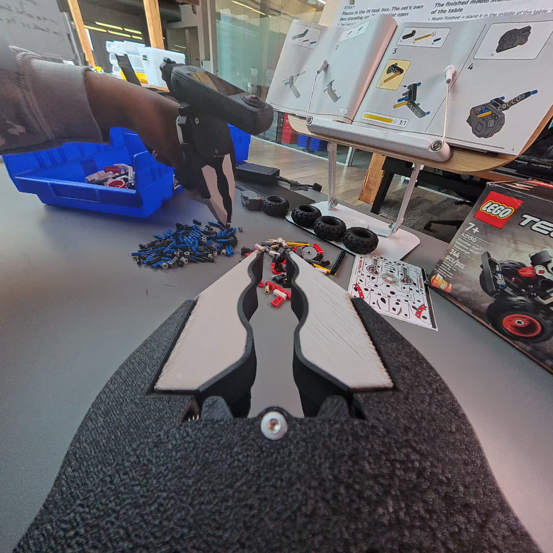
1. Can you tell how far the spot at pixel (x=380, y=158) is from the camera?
227.8 cm from the camera.
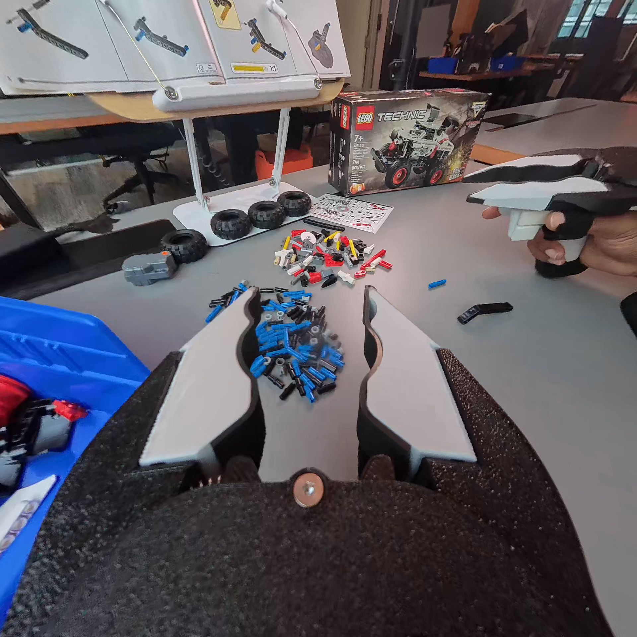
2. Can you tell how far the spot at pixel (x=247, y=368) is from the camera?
9.2 cm from the camera.
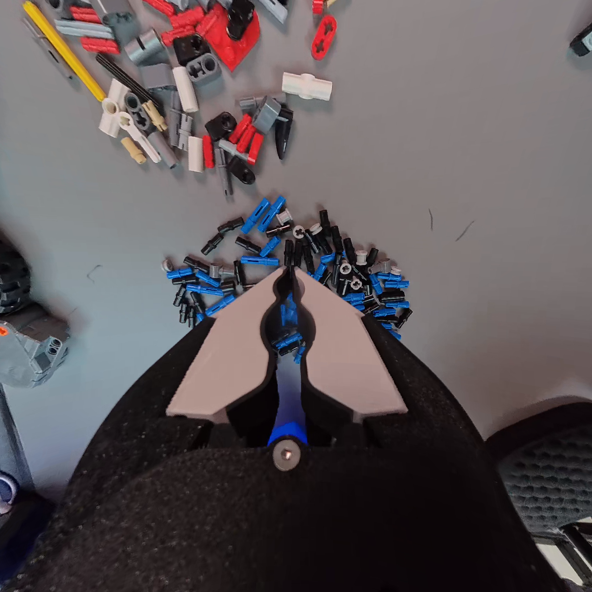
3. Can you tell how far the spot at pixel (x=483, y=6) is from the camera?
11.6 cm from the camera.
